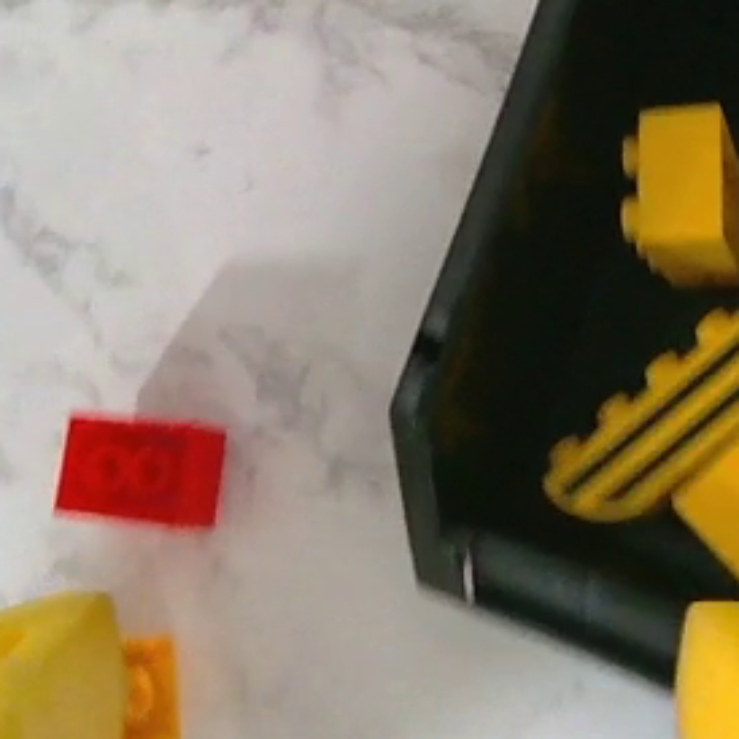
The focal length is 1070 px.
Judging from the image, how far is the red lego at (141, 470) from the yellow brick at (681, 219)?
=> Close to 17.8 centimetres.
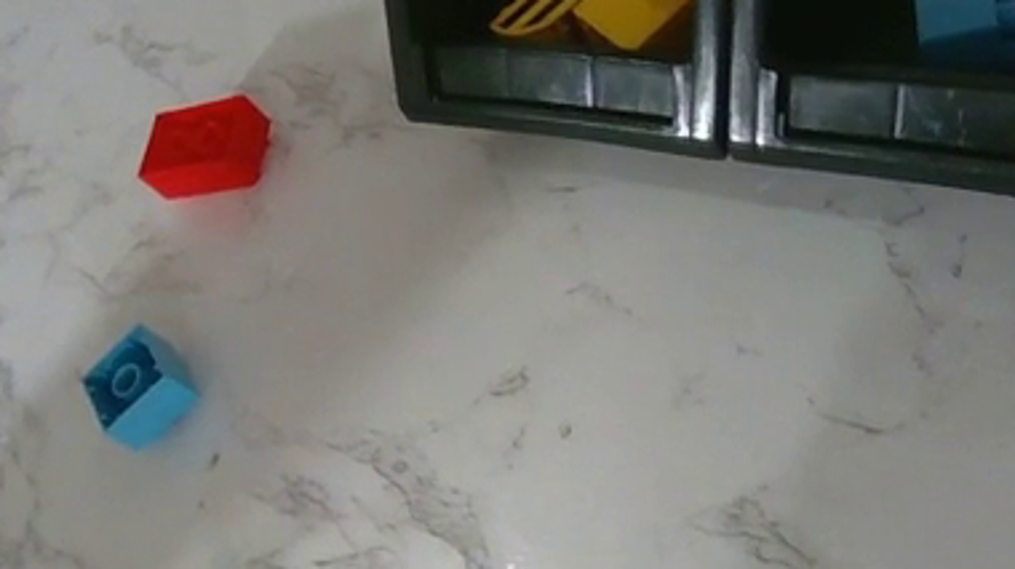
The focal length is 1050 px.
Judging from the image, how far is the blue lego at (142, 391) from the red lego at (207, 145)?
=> Close to 10.7 centimetres.
